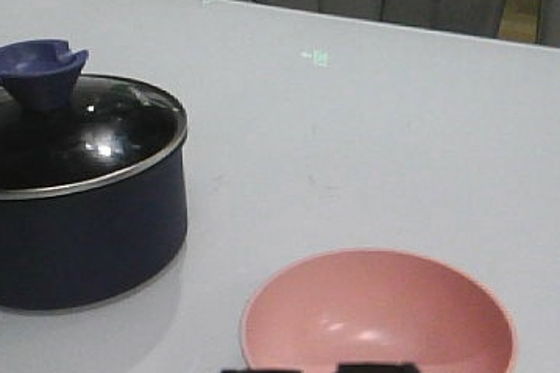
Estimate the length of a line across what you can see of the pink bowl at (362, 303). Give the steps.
True size ≈ 13.3 cm
Edges: (242, 320), (513, 348)
Apparent size = √((513 - 242)² + (348 - 320)²) = 272 px
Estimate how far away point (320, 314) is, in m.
0.436
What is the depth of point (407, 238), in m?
0.544
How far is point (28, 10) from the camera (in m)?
0.973
